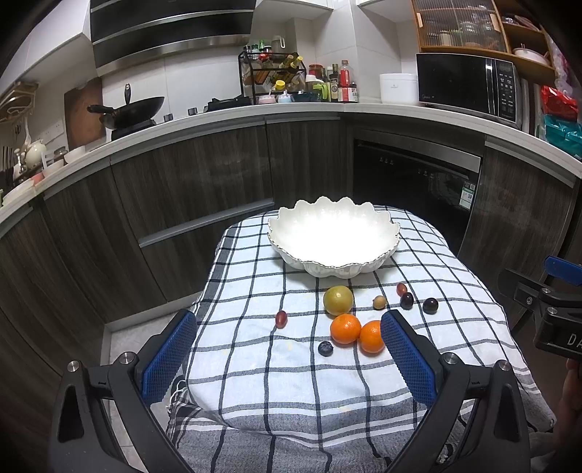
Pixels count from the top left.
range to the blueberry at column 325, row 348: 28.4 cm
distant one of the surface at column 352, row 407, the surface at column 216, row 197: The surface at column 216, row 197
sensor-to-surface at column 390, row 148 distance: 74.9 cm
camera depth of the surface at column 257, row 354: 29.5 cm
